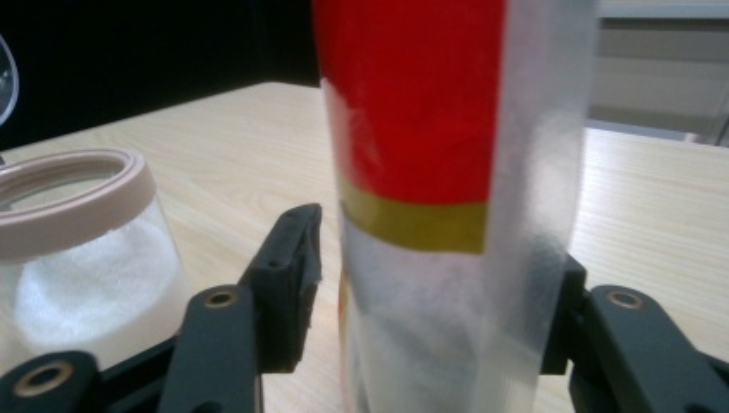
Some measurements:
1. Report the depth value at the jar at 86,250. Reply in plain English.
Around 15.6 cm.
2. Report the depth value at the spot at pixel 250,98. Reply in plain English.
Around 63.8 cm.
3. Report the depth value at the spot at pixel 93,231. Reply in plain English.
Around 15.3 cm.
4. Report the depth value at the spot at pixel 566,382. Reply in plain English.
Around 16.9 cm.
